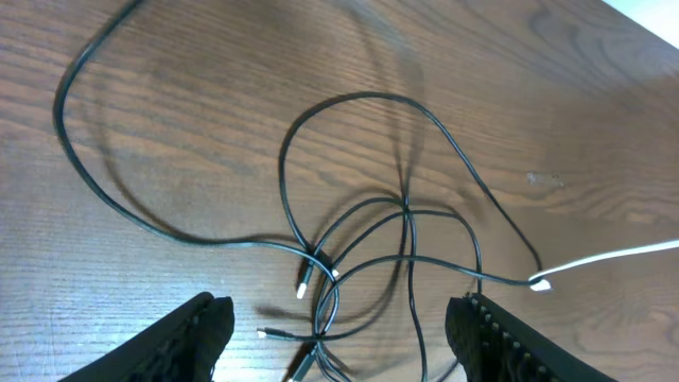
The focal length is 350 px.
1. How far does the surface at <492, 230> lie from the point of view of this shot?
441 millimeters
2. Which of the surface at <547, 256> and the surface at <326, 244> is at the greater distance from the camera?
The surface at <547, 256>
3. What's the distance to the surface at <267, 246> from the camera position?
309 millimeters
